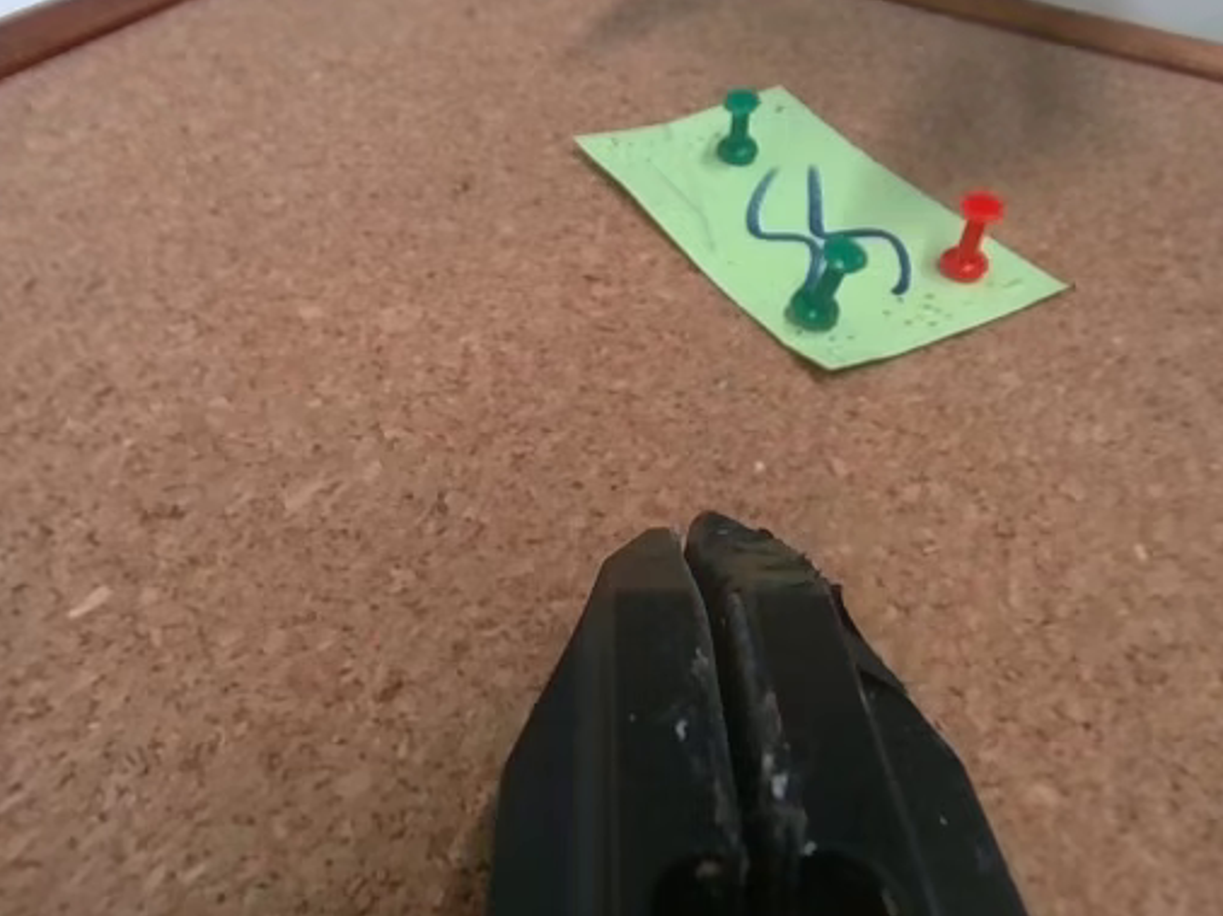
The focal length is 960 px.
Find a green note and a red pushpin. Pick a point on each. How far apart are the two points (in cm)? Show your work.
Green note: pixel (668, 163), depth ≈ 17.2 cm
Red pushpin: pixel (963, 264), depth ≈ 15.4 cm
Gap across the image ≈ 5.2 cm
Depth gap = 17.2 - 15.4 = 1.8 cm
Straight-line distance = √(gap across the image² + depth gap²) = √(5.2² + 1.8²) = 5.5 cm
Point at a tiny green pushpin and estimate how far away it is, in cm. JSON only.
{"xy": [738, 151], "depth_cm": 17.5}
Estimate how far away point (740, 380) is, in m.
0.13
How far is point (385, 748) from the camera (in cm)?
9.3
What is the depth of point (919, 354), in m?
0.14
